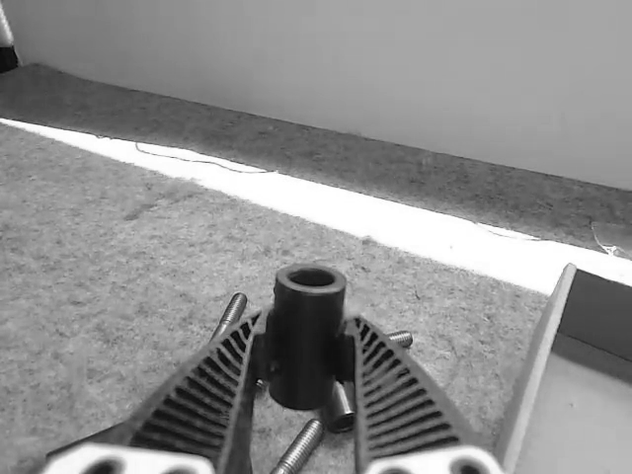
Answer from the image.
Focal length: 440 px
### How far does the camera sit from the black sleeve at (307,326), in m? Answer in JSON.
{"estimate_m": 0.115}

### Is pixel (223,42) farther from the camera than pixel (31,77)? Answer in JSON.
{"estimate": false}

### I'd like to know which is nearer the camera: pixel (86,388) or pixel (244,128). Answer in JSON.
{"estimate": "pixel (86,388)"}

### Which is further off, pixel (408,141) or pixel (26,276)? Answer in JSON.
{"estimate": "pixel (408,141)"}

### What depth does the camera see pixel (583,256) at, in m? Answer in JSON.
{"estimate_m": 0.334}

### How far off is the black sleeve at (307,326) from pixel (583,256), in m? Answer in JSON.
{"estimate_m": 0.294}

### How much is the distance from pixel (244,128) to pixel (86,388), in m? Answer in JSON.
{"estimate_m": 0.335}

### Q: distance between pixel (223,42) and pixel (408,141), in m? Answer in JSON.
{"estimate_m": 0.235}

